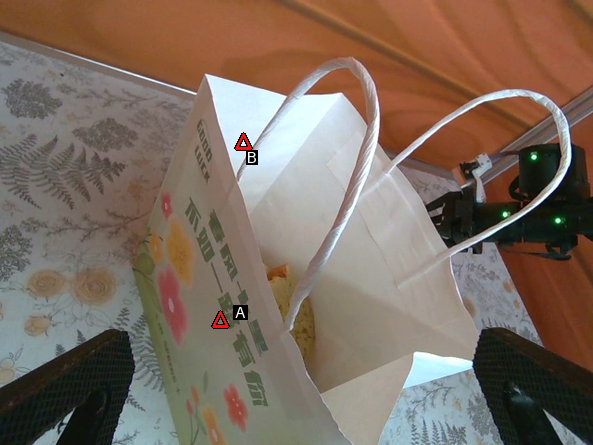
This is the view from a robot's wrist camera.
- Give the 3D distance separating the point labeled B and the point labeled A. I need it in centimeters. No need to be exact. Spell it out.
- twelve centimetres
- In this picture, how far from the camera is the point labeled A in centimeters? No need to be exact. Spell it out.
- twenty-two centimetres
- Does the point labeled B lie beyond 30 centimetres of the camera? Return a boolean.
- false
